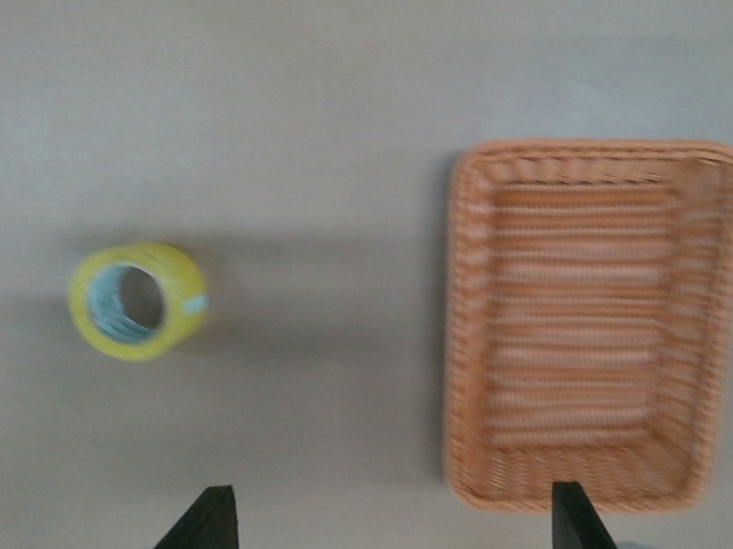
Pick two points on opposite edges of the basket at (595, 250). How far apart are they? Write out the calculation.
Actual size ≈ 24.8 cm
Opposite edges: (448, 323), (729, 327)
Size in the image = sqrt((729 - 448)^2 + (327 - 323)^2) = 281 px
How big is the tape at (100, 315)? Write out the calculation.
Actual size ≈ 11.0 cm
Opposite edges: (138, 244), (138, 360)
Size in the image = 360 - 244 = 116 px
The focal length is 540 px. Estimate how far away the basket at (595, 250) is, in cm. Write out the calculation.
Distance from the camera = focal length * actual size / size in the image = 540 * 24.8 / 281 = 47.7 cm
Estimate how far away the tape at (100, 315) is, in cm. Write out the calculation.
Distance from the camera = focal length * actual size / size in the image = 540 * 11.0 / 116 = 51.2 cm
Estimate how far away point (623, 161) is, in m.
0.459
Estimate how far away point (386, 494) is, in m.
0.576
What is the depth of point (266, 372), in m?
0.554
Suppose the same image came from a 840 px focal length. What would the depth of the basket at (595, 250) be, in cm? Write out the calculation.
Distance from the camera = focal length * actual size / size in the image = 840 * 24.8 / 281 = 74.1 cm
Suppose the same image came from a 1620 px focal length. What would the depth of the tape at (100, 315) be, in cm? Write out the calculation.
Distance from the camera = focal length * actual size / size in the image = 1620 * 11.0 / 116 = 153.6 cm
